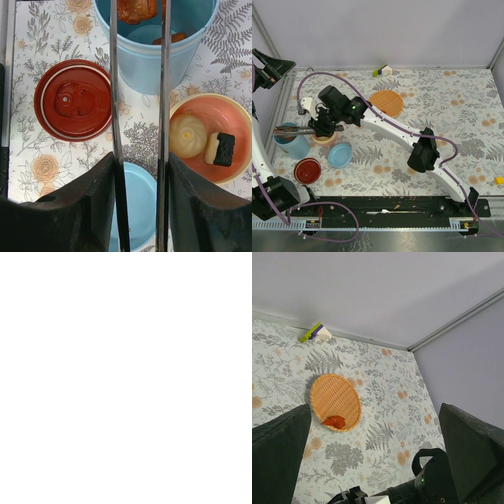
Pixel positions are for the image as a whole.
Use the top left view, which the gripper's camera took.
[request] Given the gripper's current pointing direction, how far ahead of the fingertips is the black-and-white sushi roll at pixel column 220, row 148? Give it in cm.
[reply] 7.6 centimeters.
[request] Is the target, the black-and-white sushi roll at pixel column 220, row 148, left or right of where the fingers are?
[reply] Right.
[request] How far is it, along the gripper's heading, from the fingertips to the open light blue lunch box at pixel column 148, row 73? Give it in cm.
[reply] 11.7 centimeters.
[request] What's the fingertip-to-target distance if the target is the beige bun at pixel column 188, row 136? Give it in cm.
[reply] 14.6 centimeters.
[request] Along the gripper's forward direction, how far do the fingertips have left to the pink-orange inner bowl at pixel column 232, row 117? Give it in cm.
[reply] 12.0 centimeters.
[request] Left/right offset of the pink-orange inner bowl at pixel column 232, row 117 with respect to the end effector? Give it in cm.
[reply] 12.0 centimeters to the right.
